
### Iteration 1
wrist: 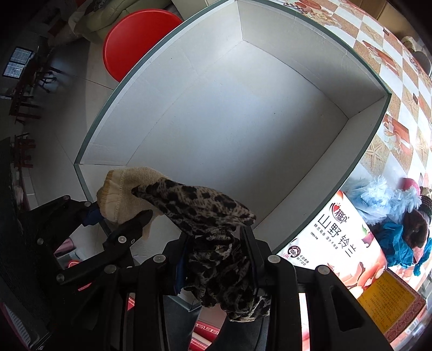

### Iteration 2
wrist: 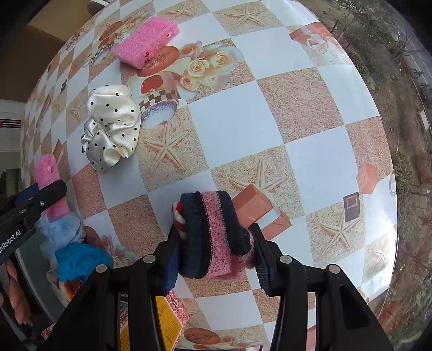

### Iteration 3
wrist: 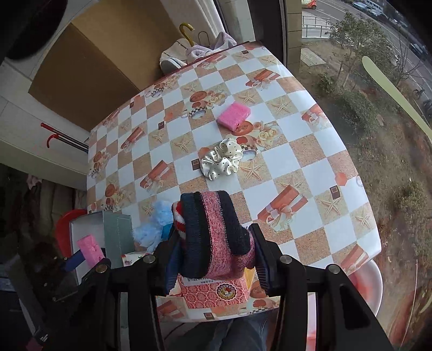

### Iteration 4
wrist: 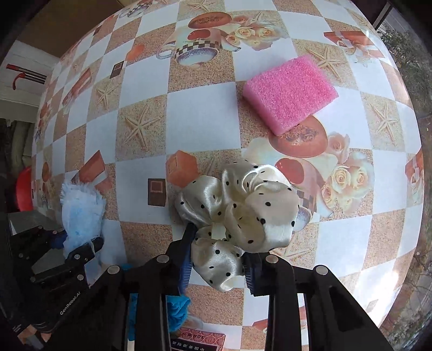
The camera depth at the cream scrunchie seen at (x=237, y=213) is 0.090 meters.
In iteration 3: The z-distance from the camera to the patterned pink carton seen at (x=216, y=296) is 0.160 meters.
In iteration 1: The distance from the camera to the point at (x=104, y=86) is 0.929 meters.
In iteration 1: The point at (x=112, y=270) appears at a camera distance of 0.064 meters.
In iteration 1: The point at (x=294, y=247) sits 0.133 meters from the camera.
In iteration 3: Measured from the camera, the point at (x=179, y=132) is 0.411 meters away.
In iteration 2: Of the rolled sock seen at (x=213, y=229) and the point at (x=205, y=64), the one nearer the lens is the rolled sock seen at (x=213, y=229).
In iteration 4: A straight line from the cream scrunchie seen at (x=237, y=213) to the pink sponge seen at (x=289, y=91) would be 0.093 meters long.
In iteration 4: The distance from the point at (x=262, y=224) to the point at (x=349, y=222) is 0.106 meters.
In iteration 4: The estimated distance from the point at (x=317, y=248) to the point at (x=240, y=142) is 0.115 meters.
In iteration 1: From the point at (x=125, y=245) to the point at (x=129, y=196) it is 0.040 meters.
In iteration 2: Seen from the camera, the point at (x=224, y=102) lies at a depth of 0.131 meters.
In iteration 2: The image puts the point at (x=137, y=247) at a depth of 0.160 meters.
